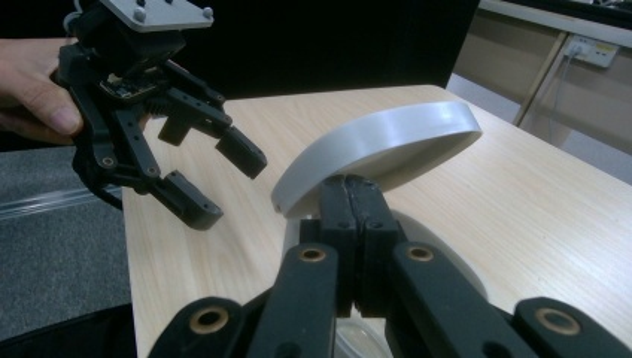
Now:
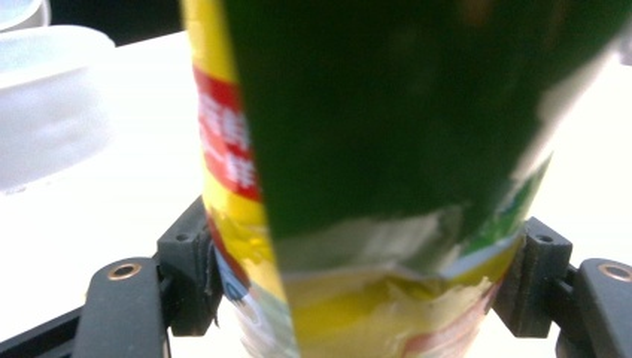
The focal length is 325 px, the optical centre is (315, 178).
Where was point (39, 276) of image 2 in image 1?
out of view
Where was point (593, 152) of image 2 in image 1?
out of view
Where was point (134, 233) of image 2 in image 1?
out of view
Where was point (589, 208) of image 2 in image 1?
out of view
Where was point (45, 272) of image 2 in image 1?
out of view
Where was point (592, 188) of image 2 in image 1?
out of view
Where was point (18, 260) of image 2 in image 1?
out of view
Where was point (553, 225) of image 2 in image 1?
out of view
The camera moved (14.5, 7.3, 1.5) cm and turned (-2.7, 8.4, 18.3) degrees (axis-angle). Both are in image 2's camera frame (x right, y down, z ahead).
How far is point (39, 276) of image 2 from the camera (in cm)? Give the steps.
In image 1: out of view, so can't triangulate
Depth ≈ 16.9 cm
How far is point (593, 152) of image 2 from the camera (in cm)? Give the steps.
In image 1: out of view, so can't triangulate
Depth ≈ 23.5 cm
